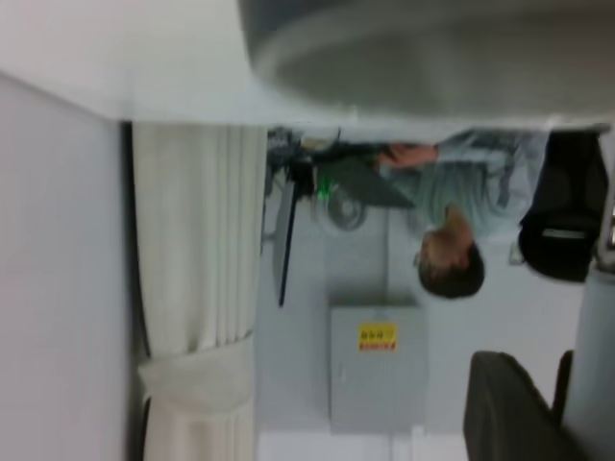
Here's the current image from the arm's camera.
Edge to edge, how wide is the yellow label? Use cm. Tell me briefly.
roughly 23 centimetres
